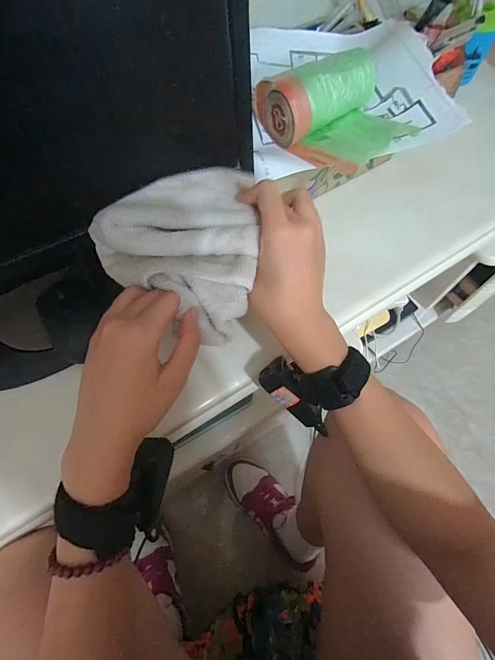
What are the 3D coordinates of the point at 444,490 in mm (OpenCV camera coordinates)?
(151, 123, 256)

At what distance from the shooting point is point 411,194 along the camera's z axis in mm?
490

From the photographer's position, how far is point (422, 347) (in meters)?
0.914

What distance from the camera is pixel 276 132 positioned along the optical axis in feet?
1.212

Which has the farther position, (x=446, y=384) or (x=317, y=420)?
(x=446, y=384)

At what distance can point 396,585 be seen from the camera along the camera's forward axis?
326 mm

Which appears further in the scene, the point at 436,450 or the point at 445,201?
the point at 445,201

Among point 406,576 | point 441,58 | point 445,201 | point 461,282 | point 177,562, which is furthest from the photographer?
point 461,282

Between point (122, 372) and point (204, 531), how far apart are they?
0.631m

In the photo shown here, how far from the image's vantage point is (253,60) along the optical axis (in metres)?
0.391

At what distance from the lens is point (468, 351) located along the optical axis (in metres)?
0.923

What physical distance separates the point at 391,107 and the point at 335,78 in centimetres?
9.9

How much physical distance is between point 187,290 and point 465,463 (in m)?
0.851

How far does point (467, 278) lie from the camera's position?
2.427 ft

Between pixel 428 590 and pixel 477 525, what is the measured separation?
0.112m

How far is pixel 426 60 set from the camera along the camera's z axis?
0.380 m

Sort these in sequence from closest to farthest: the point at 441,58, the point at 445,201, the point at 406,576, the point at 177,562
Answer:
1. the point at 406,576
2. the point at 445,201
3. the point at 441,58
4. the point at 177,562

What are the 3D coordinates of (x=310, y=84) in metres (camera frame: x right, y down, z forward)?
(0.064, -0.250, 0.341)

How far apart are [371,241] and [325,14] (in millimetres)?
308

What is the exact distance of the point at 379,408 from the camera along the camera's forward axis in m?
0.278

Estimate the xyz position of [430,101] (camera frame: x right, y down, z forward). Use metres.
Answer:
(0.211, -0.264, 0.386)

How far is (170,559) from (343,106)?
803 mm

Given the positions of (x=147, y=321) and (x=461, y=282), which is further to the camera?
(x=461, y=282)
